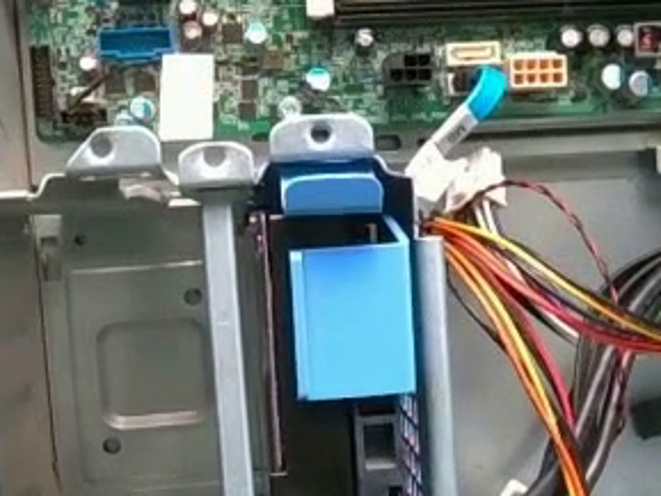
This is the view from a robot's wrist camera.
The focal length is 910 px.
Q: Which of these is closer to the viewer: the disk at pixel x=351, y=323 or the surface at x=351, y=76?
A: The disk at pixel x=351, y=323.
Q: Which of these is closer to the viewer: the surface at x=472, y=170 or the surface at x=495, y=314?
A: The surface at x=495, y=314.
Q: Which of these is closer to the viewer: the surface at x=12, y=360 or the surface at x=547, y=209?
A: The surface at x=12, y=360.
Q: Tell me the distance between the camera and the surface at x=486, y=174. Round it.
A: 30cm.
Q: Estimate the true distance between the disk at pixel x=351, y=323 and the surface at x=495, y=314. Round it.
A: 11cm.
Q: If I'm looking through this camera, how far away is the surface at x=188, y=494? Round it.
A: 31cm.
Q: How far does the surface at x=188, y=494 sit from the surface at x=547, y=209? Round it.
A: 16cm.
